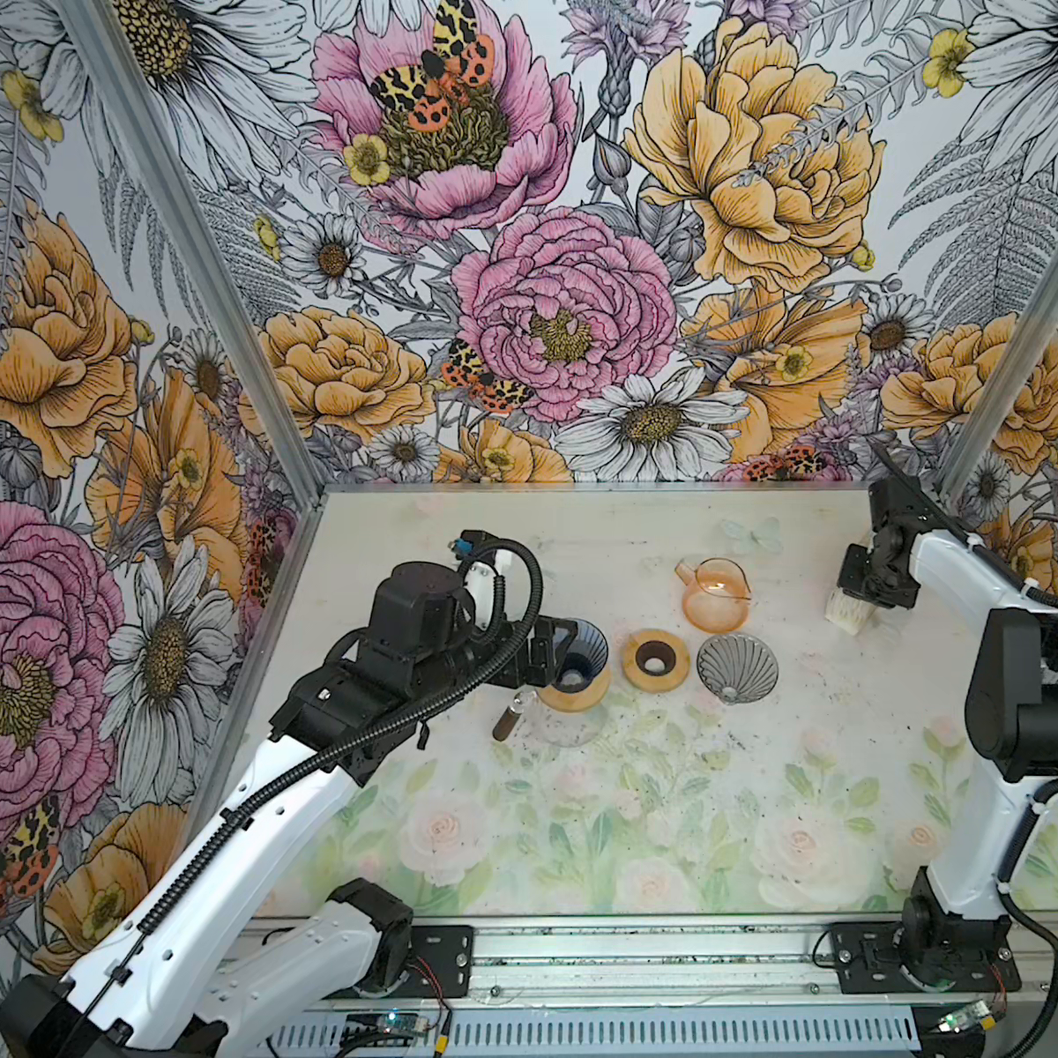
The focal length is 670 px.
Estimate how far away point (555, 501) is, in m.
1.230
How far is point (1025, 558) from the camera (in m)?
1.068
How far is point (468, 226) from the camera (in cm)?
92.0
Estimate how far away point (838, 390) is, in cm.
112.3
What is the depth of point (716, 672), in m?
0.947
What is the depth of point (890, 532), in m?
0.750
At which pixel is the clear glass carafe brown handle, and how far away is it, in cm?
(557, 729), 93.9 cm
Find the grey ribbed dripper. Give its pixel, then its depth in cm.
(738, 668), 95.7 cm
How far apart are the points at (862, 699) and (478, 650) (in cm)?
61.7
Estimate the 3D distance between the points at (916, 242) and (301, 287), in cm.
88.4
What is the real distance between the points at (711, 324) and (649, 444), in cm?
25.6
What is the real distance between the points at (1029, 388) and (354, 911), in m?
1.166
